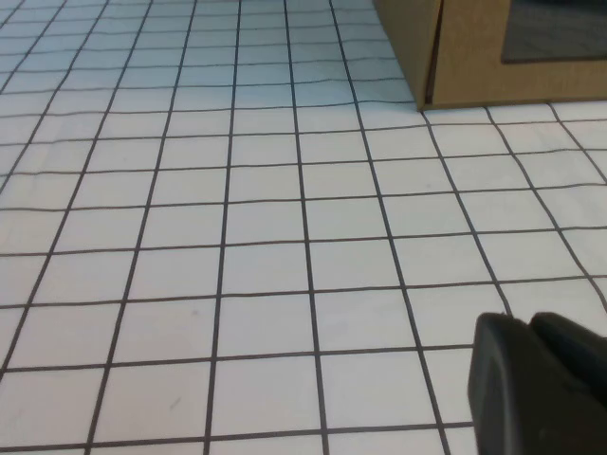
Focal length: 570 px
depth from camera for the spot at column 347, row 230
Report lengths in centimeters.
about 26.9 centimeters
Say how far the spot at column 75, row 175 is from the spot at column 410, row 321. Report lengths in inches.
about 7.5 inches
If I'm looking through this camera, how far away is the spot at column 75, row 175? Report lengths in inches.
about 12.0 inches
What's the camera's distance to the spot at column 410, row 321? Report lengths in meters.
about 0.228 meters
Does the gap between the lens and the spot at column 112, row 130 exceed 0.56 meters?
no
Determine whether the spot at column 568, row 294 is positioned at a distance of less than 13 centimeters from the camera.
no
